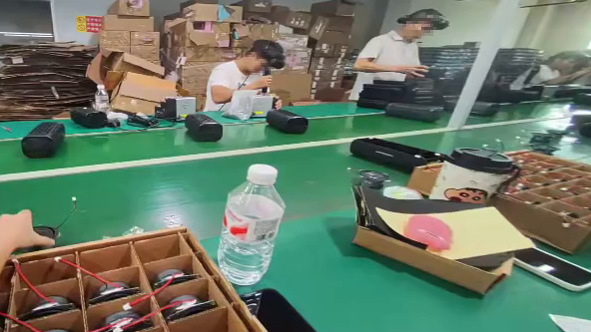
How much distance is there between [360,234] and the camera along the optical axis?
60.8 centimetres

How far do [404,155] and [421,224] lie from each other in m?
0.534

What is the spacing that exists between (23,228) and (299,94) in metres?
5.390

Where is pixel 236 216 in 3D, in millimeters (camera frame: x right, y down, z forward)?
(-70, 84, 399)

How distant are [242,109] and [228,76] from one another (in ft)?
1.977

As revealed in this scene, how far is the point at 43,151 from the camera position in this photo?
0.736 m

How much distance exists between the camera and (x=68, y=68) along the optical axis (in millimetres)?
2689

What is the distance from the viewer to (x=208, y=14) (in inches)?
125.60

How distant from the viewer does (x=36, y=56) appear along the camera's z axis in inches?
98.26

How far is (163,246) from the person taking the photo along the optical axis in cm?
42.7

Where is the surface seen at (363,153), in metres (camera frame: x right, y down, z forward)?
(0.196, -0.058, 1.160)

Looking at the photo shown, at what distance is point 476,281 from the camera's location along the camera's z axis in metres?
0.585

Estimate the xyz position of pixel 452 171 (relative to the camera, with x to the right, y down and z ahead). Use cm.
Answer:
(26.4, 0.8, 73.9)

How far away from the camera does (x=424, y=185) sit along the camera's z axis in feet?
3.012

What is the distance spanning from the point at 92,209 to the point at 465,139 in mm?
1933

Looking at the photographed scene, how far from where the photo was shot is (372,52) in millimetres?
2542
